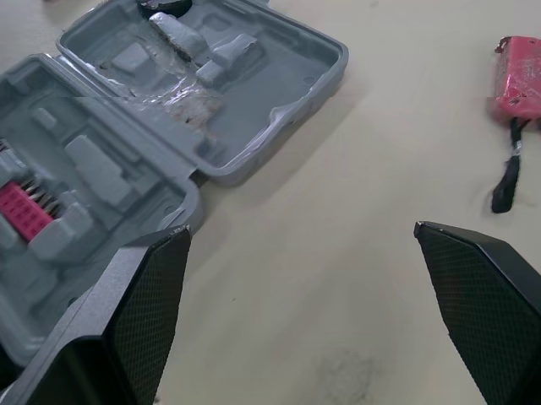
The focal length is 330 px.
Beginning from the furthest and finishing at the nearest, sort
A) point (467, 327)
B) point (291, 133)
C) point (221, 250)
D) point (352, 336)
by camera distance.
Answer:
point (291, 133), point (221, 250), point (352, 336), point (467, 327)

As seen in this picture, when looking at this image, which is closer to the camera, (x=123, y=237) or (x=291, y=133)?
(x=123, y=237)

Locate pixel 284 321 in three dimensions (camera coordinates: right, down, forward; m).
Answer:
(0.006, 0.060, 0.166)

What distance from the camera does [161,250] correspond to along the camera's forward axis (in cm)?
8.0

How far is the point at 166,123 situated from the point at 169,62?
0.219 ft

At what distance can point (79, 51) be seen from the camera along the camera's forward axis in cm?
26.5

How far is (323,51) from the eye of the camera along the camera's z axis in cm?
21.9

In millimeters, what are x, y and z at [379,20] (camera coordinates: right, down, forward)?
(80, -137, 250)

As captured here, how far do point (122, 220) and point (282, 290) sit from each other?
100 mm

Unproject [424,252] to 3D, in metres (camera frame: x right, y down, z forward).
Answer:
(0.045, 0.015, 0.098)

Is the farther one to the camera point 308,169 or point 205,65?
point 205,65

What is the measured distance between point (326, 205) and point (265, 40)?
0.445 ft

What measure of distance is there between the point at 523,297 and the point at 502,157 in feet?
0.532

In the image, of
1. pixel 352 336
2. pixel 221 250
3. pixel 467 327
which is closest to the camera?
pixel 467 327

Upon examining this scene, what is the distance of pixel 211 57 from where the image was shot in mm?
242

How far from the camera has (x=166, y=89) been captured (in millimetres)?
240

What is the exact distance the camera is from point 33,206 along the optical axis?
0.193 meters

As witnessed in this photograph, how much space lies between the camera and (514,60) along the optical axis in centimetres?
20.6

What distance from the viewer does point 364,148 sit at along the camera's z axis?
0.659ft

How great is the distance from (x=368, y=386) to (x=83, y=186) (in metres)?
0.195

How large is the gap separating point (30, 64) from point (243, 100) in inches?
6.55

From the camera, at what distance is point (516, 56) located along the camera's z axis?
0.207m

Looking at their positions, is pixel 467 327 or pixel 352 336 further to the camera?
pixel 352 336
